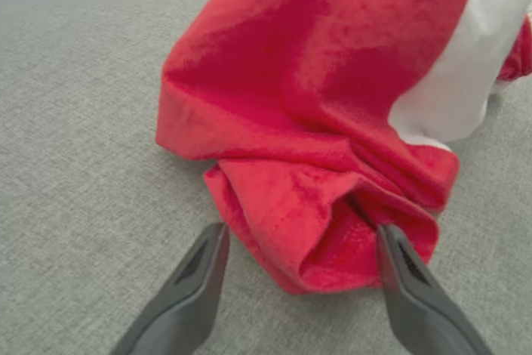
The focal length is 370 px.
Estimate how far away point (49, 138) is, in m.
0.15
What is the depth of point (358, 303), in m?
0.12
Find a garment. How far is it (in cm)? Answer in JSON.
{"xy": [333, 66], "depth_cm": 10.4}
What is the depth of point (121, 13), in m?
0.25
